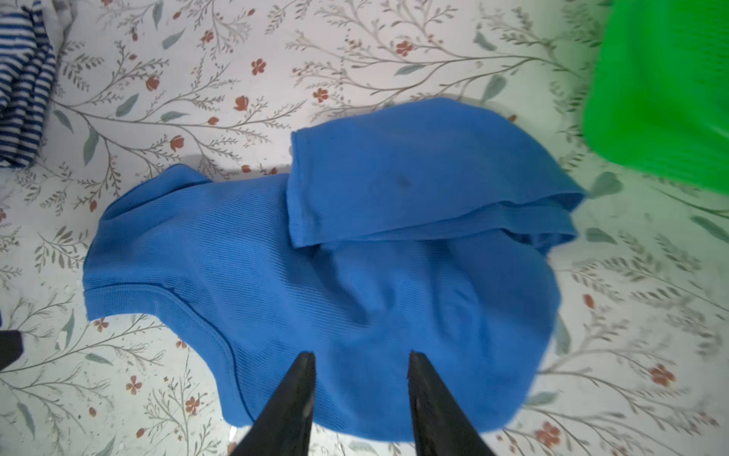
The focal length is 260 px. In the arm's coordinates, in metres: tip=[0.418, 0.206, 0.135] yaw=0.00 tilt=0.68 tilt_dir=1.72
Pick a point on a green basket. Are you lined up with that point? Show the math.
Green basket: at (657, 111)
Spot straight below the gripper: (374, 328)
Error right in the image ≈ 0.166 m
Error up in the image ≈ 0.116 m
Image right, in the arm's axes = (cos(yaw), sin(yaw)) = (cos(0.00), sin(0.00)) = (1.000, 0.000)
Image up, in the arm's axes = (-sin(yaw), cos(yaw)) = (0.000, 1.000)
Move = error right × image right + error up × image up = 0.166 × (1.000, 0.000) + 0.116 × (0.000, 1.000) = (0.166, 0.116) m
Target = tip + move = (0.418, 0.206) + (0.166, 0.116) = (0.584, 0.322) m
Length of the move = √(0.166² + 0.116²) = 0.203 m
Lined up (within 0.02 m)? 0.203 ≥ 0.02, so no
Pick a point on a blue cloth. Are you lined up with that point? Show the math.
Blue cloth: at (368, 258)
Spot straight below the gripper: (374, 328)
Error right in the image ≈ -0.002 m
Error up in the image ≈ 0.043 m
Image right, in the arm's axes = (cos(yaw), sin(yaw)) = (cos(0.00), sin(0.00)) = (1.000, 0.000)
Image up, in the arm's axes = (-sin(yaw), cos(yaw)) = (0.000, 1.000)
Move = error right × image right + error up × image up = -0.002 × (1.000, 0.000) + 0.043 × (0.000, 1.000) = (-0.002, 0.043) m
Target = tip + move = (0.418, 0.206) + (-0.002, 0.043) = (0.416, 0.249) m
Length of the move = √((-0.002)² + 0.043²) = 0.043 m
Lined up (within 0.02 m)? 0.043 ≥ 0.02, so no
